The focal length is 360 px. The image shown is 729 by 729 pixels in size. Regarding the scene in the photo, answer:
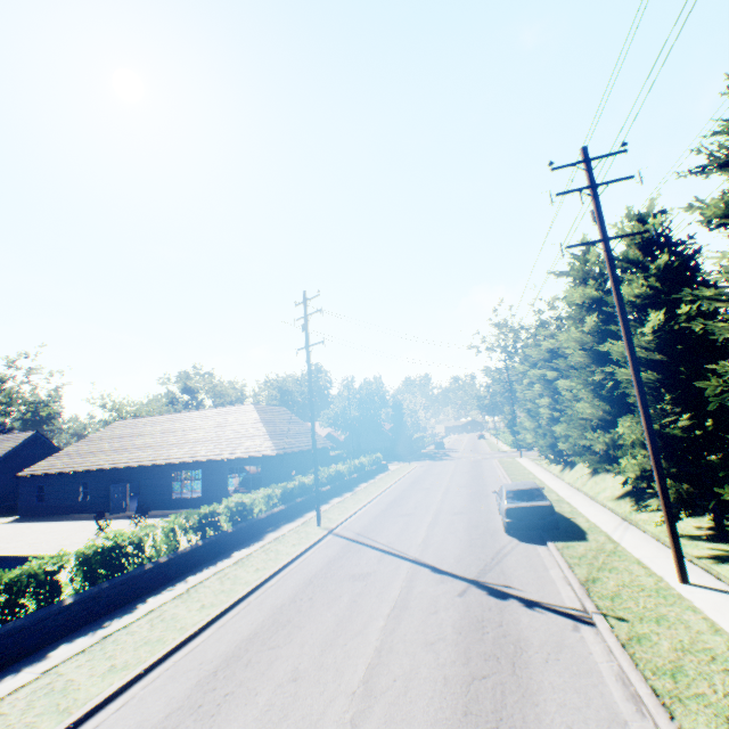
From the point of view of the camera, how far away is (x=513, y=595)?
9109 millimetres

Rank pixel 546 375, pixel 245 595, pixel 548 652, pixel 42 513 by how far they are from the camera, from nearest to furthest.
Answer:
pixel 548 652
pixel 245 595
pixel 546 375
pixel 42 513

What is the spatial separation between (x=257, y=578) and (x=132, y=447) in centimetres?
2549

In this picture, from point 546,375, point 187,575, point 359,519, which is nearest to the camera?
point 187,575

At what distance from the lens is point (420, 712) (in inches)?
221

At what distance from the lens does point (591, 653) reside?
664 centimetres

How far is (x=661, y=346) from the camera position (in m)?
11.7

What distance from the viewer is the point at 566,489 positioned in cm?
2102

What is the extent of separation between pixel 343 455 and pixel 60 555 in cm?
4913

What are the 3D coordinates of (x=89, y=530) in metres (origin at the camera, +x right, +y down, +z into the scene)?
(-16.92, 10.19, 22.42)

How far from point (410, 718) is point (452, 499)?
1688 cm

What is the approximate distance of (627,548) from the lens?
11203 millimetres

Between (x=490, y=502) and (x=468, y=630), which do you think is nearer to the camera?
(x=468, y=630)

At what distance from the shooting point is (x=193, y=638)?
8.46 meters

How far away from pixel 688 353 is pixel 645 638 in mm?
8482

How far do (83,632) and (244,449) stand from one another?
17783 millimetres

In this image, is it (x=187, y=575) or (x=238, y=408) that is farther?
(x=238, y=408)

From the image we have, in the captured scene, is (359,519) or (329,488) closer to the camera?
(359,519)

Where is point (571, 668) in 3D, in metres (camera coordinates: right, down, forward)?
(3.57, 5.25, 6.30)

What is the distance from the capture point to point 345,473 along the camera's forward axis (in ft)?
99.7

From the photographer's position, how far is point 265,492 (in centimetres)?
1939

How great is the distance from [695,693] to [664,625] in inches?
77.5

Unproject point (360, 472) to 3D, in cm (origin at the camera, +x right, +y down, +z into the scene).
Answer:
(-37, 994, 3366)
